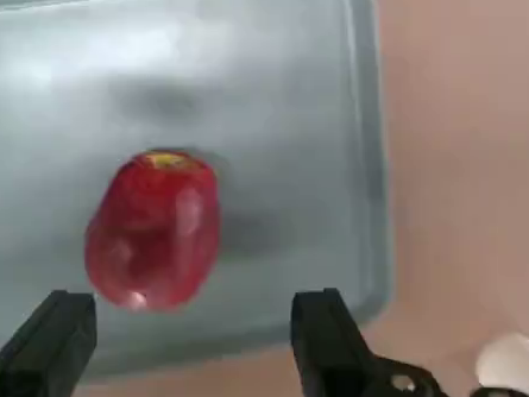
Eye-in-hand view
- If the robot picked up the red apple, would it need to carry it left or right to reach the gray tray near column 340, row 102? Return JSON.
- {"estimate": "right"}
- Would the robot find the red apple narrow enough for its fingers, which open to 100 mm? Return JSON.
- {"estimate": true}
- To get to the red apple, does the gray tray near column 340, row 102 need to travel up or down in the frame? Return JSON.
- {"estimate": "down"}
